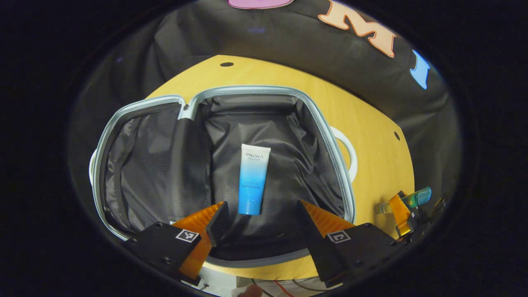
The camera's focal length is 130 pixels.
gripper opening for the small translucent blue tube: 4 cm
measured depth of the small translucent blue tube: 21 cm
